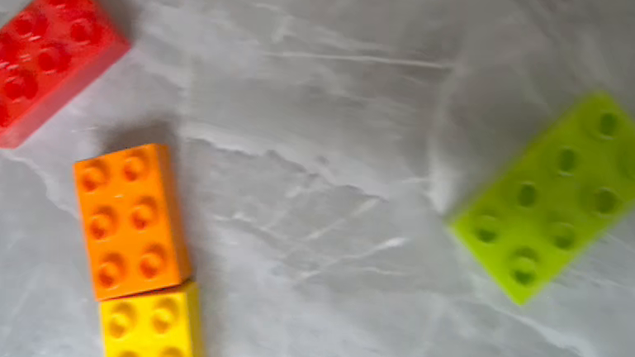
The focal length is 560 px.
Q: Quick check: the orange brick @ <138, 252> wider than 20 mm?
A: yes
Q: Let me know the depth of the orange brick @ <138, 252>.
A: roughly 199 mm
